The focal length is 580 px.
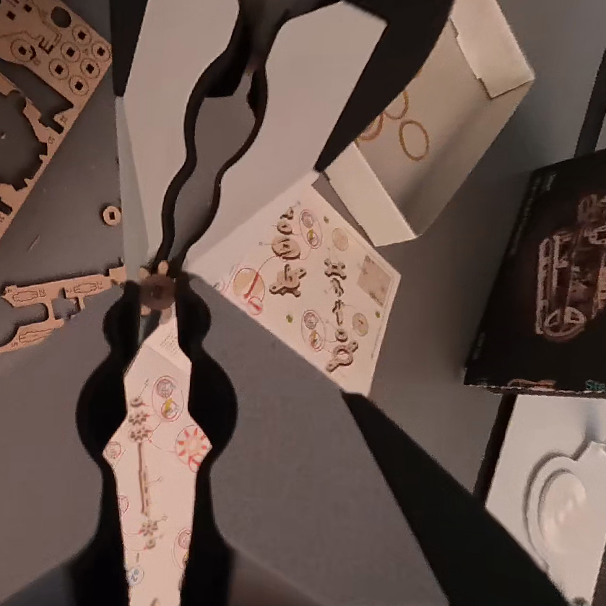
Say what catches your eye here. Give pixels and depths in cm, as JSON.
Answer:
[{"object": "instruction leaflet", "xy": [312, 281], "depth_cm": 36.7}, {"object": "white box", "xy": [439, 123], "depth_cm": 47.0}, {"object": "gear", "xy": [156, 287], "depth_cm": 16.6}]

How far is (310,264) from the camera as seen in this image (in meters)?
0.369

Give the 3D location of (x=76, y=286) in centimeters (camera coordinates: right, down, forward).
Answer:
(-11.5, -0.8, 27.4)

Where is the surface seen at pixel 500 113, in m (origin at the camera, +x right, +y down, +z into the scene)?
(0.131, -0.135, 0.479)

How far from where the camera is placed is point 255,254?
1.103ft

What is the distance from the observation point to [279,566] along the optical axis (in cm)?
6.8

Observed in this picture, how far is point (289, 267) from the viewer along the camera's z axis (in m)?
0.355

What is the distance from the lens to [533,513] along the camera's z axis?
1.644 feet

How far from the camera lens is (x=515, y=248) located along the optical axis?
508 mm

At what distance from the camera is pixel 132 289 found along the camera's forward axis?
0.402 feet

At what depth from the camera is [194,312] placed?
11.9 cm
